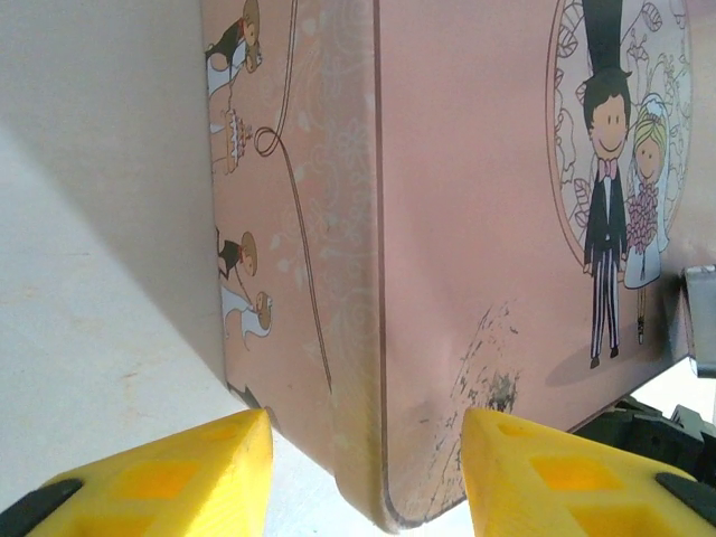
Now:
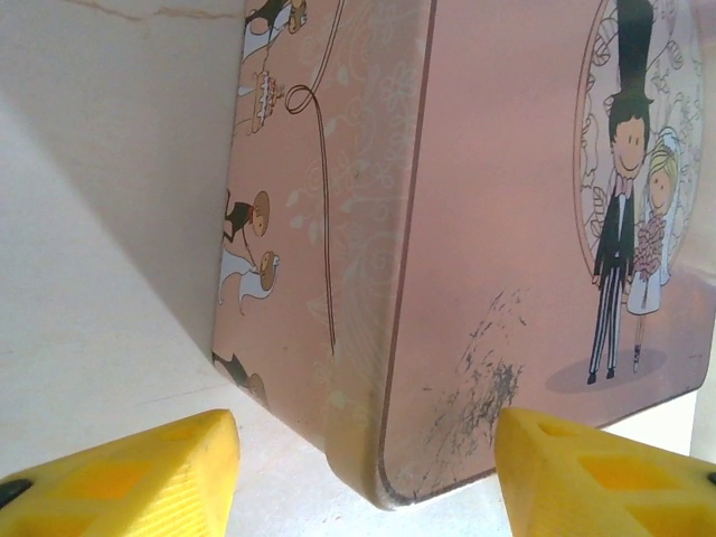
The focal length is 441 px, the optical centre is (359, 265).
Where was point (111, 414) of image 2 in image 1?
[169, 321]
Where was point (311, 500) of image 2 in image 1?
hidden
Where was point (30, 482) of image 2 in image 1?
on the gripper
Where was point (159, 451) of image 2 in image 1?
on the gripper
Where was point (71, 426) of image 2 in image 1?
[134, 328]
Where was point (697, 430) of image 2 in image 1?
out of view
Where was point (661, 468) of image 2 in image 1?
on the gripper
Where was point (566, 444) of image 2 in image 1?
on the gripper
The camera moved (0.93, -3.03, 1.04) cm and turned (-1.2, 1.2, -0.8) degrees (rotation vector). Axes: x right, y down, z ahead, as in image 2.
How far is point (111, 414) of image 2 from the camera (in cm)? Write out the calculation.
Same point in image 1: (169, 321)
Lens distortion: small
Without the rotation = (169, 321) rotated by (1.2, -1.2, 0.8) degrees = (158, 309)
Disparity in y = 309 - 414 = -105 px
Pixels from centre = 309 - 265 = 44 px
Depth = (focal length * move down - pixels from centre * move ahead) / disparity = (441 * (-3.03) - 44 * 1.04) / (-105) = (-1336.23 - 45.76) / (-105) = -1381.99 / (-105) = 13.2 cm
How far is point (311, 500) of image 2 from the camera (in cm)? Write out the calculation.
Same point in image 1: hidden, so can't triangulate
Depth by eye ~ 18.2 cm
